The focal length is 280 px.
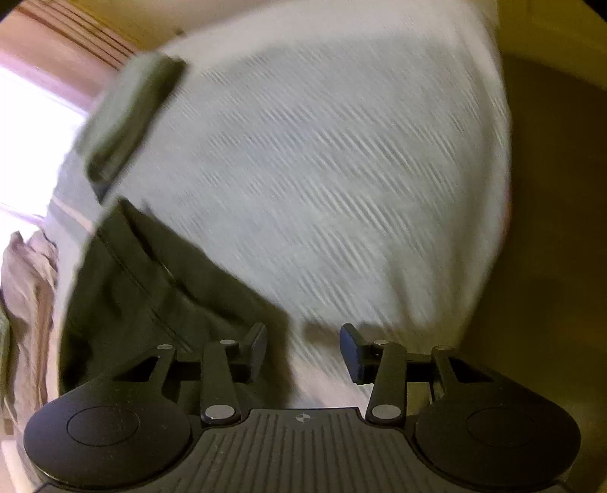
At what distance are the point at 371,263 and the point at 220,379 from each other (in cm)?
12.1

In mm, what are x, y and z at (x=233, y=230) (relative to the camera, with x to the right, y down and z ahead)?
(-62, -27, 231)

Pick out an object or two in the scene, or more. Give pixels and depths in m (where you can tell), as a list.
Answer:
- brown floor (550, 228)
- bare bedcover (342, 171): 0.195 m
- pants (152, 288)

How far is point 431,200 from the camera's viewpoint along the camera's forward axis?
165mm

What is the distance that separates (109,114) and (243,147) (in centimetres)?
38.9

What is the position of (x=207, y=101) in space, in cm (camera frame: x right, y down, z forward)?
(-13.5, -21.7, 32.0)

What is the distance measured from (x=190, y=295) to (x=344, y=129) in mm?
194

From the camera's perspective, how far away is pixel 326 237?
0.188 m

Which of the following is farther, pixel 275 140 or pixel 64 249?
pixel 64 249

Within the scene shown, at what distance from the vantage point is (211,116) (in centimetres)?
30.0

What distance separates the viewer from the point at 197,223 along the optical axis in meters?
0.256

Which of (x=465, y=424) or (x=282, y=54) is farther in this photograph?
(x=282, y=54)

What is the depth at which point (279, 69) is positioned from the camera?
269 mm

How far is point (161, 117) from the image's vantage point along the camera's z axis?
376 millimetres

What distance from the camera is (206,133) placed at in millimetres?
295

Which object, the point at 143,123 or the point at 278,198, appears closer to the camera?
the point at 278,198

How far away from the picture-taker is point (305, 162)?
0.214m

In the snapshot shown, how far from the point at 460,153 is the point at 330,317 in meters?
0.146
